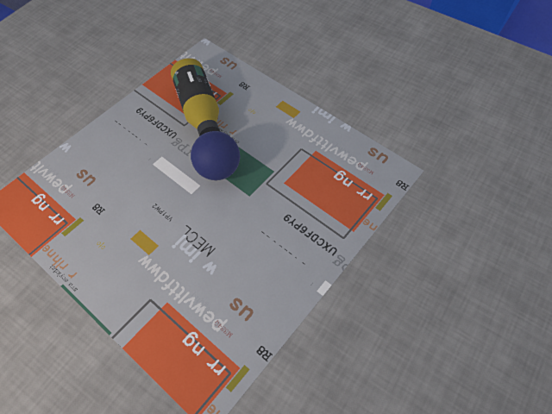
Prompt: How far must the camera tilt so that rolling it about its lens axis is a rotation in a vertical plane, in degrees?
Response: 60

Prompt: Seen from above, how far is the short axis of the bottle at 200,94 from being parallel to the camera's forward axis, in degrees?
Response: 70

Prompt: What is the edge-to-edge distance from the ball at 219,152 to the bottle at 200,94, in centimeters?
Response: 1.3

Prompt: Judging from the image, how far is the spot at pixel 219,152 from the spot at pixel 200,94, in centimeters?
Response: 11.7

